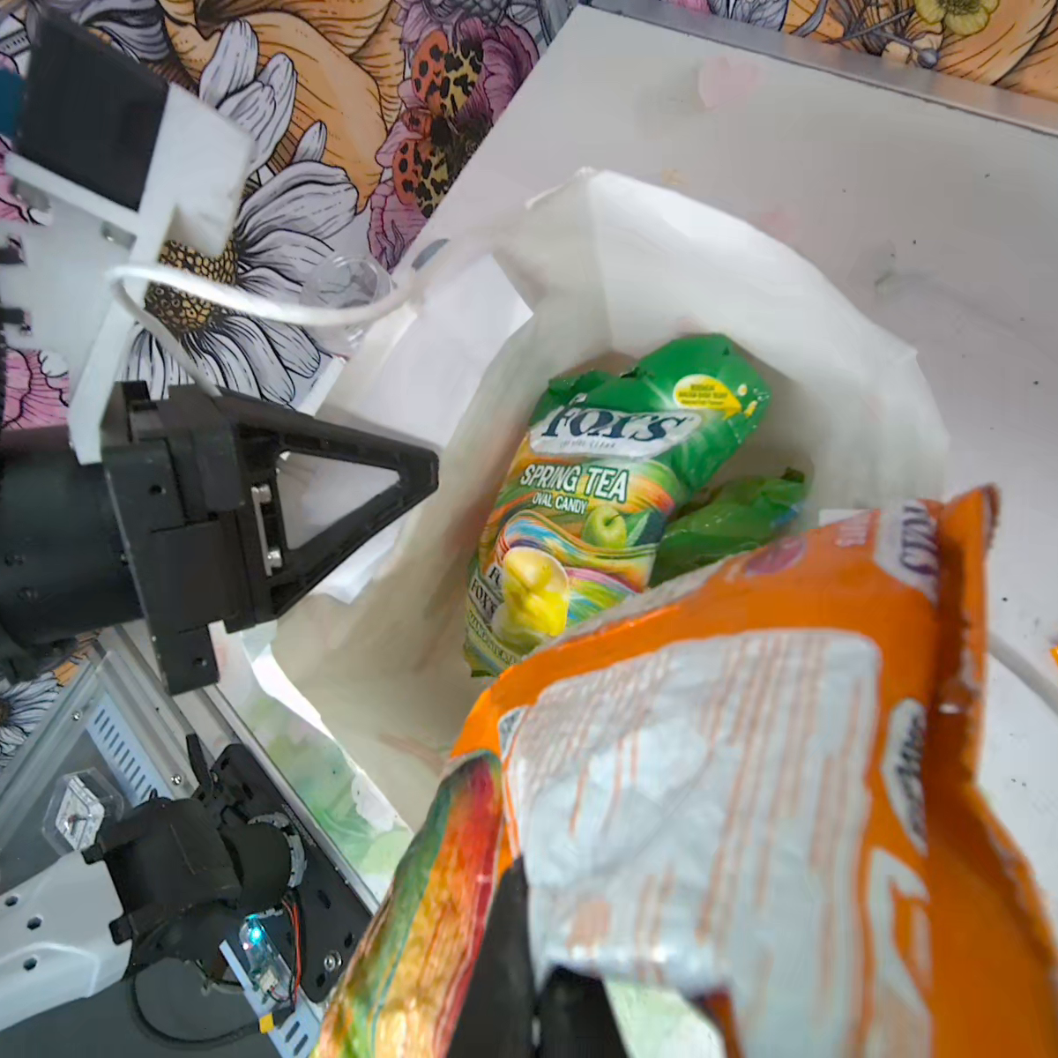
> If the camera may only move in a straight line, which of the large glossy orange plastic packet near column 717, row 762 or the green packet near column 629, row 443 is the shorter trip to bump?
the large glossy orange plastic packet
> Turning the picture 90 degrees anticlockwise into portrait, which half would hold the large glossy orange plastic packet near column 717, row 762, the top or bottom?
top
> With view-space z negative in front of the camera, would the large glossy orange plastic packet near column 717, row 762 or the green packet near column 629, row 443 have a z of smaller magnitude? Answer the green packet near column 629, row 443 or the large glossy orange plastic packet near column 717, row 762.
the large glossy orange plastic packet
